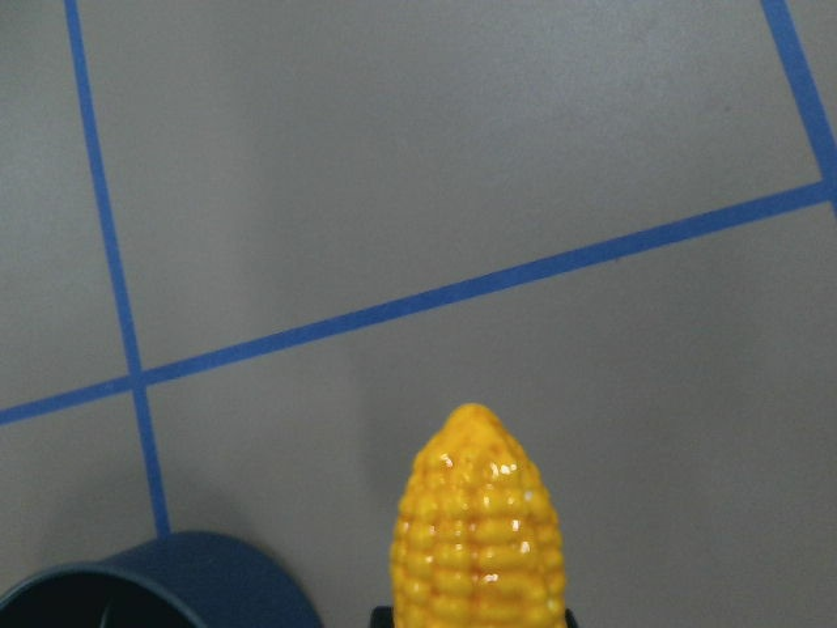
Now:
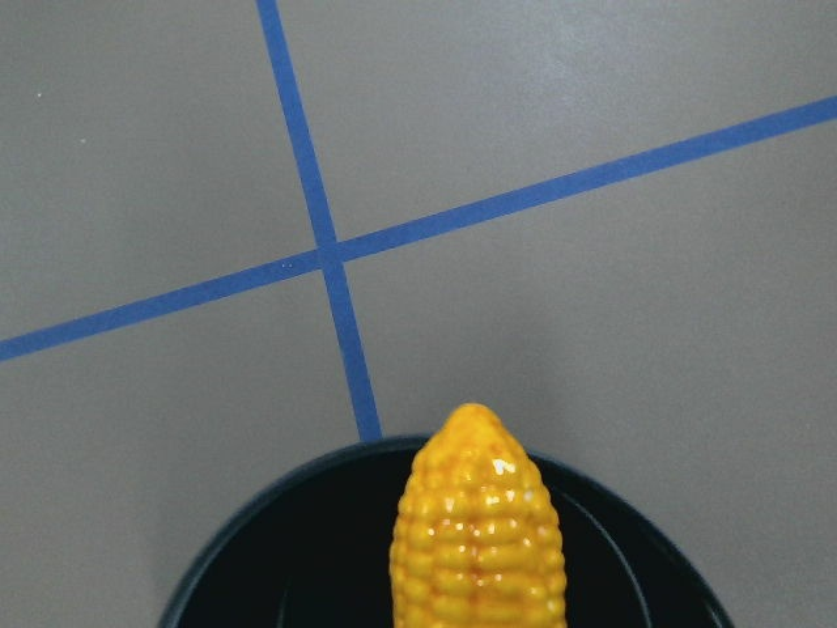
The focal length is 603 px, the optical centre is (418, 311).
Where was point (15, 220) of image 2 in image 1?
out of view
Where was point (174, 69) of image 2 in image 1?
[39, 226]
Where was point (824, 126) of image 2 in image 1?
[486, 297]
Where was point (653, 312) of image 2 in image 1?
[347, 442]
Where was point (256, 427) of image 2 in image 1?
[89, 504]
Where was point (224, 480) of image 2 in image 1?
[70, 540]
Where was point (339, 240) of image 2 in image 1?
[144, 367]
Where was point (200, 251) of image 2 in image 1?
[55, 372]
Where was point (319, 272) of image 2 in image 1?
[130, 394]
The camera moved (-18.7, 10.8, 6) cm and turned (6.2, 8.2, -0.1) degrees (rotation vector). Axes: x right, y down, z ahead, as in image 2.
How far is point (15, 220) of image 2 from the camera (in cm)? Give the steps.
Same point in image 1: out of view, so can't triangulate
Estimated depth ≈ 30.7 cm
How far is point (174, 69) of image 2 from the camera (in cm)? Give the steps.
Same point in image 1: (39, 226)
Lens distortion: small
With the camera's turn undone = (39, 226) rotated by (-6.2, -8.2, 0.1) degrees = (-89, 285)
Shift in x = -89 − 174 = -263 px
Pixels from centre = -89 − 418 = -507 px
Depth = (focal length × move right − pixels from centre × move ahead) ÷ shift = (603 × (-18.7) − (-507) × 6) ÷ (-263) = (-11276.1 − (-3042)) ÷ (-263) = -8234.1 ÷ (-263) = 31.3 cm
